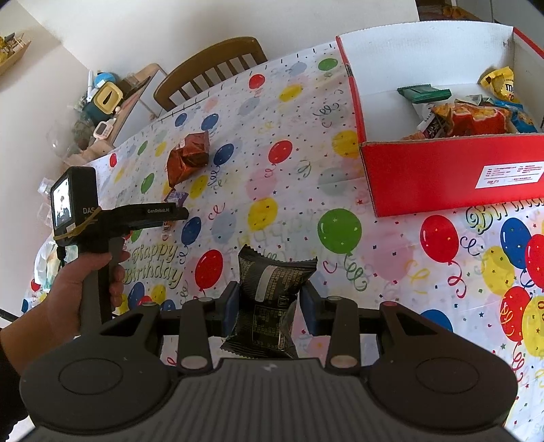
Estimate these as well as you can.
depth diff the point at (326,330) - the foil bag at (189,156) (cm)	-29
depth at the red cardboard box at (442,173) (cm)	16
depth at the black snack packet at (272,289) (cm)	12
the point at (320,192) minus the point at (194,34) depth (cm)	-61
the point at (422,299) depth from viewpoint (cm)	19
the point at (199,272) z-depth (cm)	32
